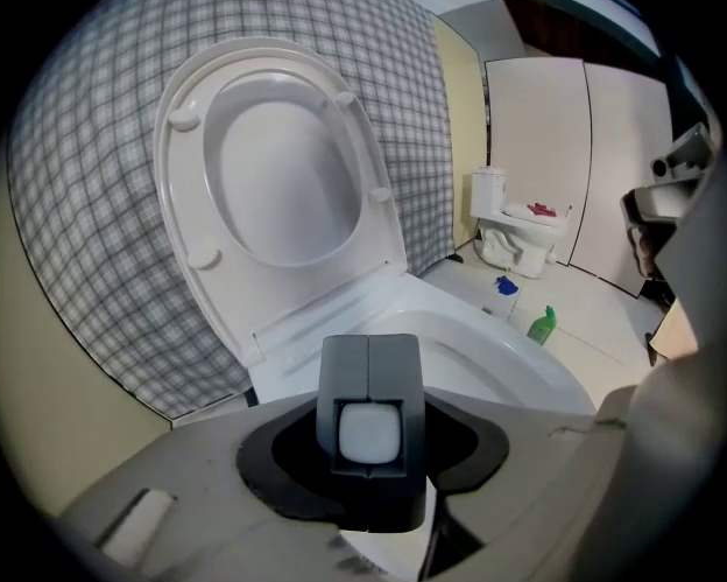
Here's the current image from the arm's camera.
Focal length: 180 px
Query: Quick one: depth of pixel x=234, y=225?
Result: I'd estimate 21.8 centimetres.
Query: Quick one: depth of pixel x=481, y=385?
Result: I'd estimate 25.2 centimetres.
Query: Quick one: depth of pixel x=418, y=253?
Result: I'd estimate 93.6 centimetres.
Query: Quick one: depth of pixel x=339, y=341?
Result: I'd estimate 9.2 centimetres.
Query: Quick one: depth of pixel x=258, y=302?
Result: I'd estimate 23.1 centimetres.
